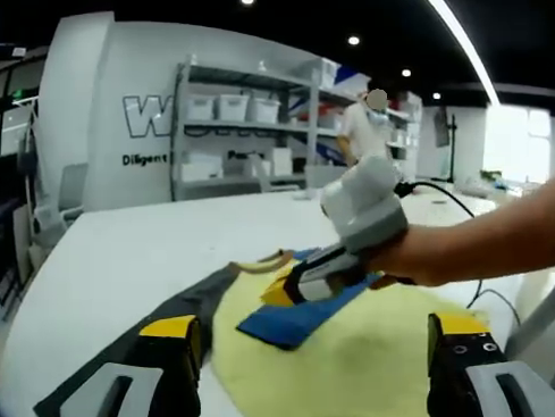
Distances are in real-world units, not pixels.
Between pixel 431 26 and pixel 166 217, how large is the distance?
4083 mm

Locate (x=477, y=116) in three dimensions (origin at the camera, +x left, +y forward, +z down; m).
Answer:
(-4.393, 3.763, -2.138)

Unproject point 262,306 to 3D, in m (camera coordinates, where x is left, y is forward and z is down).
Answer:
(0.026, 0.347, 0.147)

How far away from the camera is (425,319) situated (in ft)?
0.932

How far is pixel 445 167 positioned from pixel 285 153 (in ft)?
5.643

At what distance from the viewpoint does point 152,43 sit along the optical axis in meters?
1.997

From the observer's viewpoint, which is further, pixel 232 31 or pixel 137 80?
pixel 232 31

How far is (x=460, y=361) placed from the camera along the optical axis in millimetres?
54

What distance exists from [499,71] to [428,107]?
219.7cm

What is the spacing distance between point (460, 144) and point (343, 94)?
347.1cm

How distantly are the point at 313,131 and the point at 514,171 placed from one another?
14.748ft

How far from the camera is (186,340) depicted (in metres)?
0.086

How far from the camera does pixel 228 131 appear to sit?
2.788 m

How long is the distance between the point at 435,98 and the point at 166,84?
5.644 m

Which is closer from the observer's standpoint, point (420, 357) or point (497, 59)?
point (420, 357)

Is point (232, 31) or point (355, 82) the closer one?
point (232, 31)

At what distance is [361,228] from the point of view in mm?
196

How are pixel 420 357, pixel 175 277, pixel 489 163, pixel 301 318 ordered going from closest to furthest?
1. pixel 420 357
2. pixel 301 318
3. pixel 175 277
4. pixel 489 163

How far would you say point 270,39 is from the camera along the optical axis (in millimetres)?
2743

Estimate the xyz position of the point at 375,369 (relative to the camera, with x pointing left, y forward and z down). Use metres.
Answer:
(-0.102, 0.212, 0.184)

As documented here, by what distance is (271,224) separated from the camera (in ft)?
2.513

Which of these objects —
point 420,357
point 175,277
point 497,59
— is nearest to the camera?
point 420,357

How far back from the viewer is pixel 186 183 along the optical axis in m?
2.061
